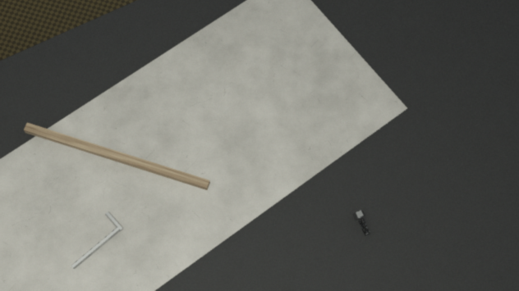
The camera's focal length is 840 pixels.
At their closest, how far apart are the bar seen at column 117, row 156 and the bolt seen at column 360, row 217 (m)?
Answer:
0.181 meters
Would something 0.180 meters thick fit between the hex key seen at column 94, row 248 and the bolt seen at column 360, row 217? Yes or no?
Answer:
Yes
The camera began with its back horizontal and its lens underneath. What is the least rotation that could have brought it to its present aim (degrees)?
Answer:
21°
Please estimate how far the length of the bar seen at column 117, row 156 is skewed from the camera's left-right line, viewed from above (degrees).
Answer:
18°
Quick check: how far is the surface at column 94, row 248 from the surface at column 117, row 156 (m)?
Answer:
0.119 meters
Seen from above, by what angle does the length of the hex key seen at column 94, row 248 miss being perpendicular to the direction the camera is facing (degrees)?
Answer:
42°
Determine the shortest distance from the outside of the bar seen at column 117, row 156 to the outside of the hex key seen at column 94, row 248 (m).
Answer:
0.064 meters
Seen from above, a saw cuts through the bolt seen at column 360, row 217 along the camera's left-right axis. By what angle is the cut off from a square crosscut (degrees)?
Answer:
22°
